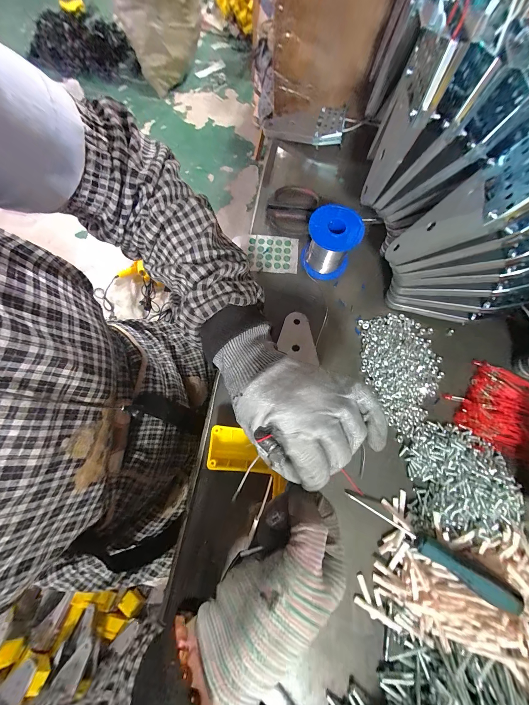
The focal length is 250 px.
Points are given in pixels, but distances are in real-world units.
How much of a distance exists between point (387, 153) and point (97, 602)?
1.33 meters

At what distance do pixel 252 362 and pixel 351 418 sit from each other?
0.09 m

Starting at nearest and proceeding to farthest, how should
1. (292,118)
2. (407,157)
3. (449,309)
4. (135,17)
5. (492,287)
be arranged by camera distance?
(407,157), (492,287), (449,309), (292,118), (135,17)

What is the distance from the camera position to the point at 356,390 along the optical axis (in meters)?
0.19

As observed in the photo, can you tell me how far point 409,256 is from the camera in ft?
0.84

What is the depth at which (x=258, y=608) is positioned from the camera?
14.8 cm

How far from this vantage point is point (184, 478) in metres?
0.38

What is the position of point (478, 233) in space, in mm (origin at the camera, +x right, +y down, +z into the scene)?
(171, -95, 197)

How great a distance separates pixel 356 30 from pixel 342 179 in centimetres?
19.0

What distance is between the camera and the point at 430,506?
26.4 cm

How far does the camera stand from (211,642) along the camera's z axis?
0.15 m

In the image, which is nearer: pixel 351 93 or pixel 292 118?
pixel 351 93

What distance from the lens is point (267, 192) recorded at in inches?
14.71

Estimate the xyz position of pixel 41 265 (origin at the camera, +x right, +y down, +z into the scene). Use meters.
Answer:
(-0.154, -0.060, 0.170)

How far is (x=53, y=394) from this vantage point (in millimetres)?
168

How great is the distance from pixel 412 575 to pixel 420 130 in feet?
1.31

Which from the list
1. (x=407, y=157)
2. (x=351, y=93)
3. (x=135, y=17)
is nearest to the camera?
(x=407, y=157)

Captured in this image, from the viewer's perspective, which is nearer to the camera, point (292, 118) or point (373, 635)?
point (373, 635)

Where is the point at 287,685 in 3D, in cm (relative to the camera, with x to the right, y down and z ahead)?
(2.2, 30.8, 22.8)

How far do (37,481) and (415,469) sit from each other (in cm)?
34.2

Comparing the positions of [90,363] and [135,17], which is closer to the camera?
[90,363]

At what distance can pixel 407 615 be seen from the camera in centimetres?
23.4
